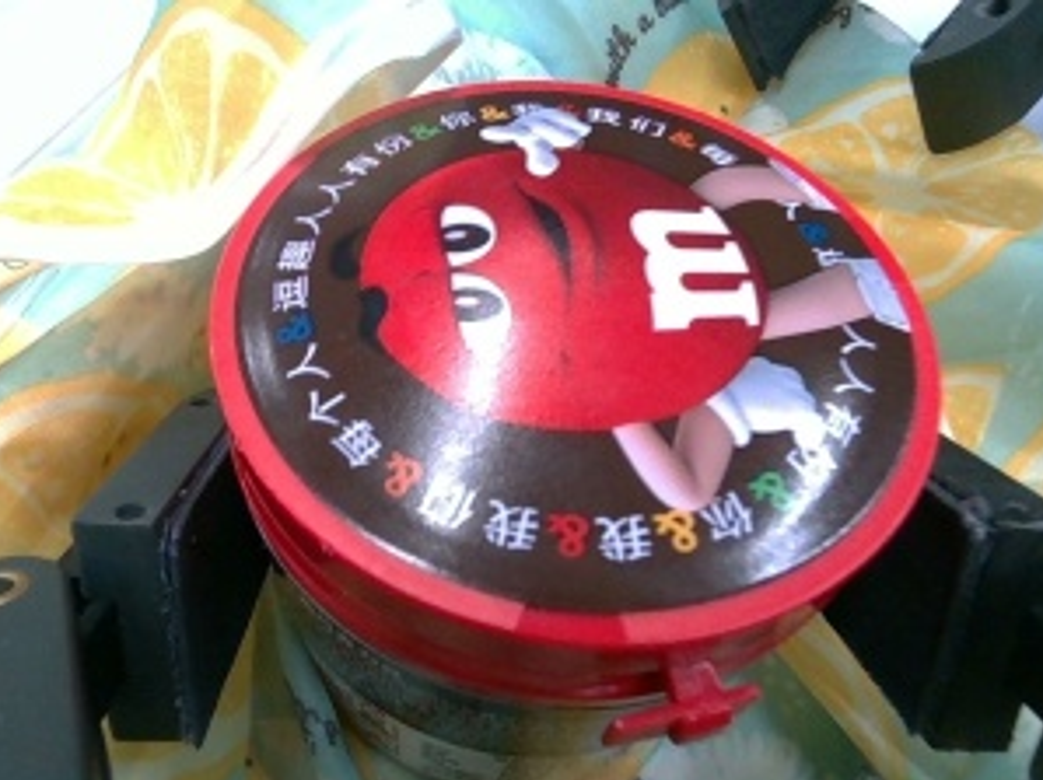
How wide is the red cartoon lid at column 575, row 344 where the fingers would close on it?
6.3 centimeters
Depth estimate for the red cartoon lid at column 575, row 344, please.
6.6 centimeters
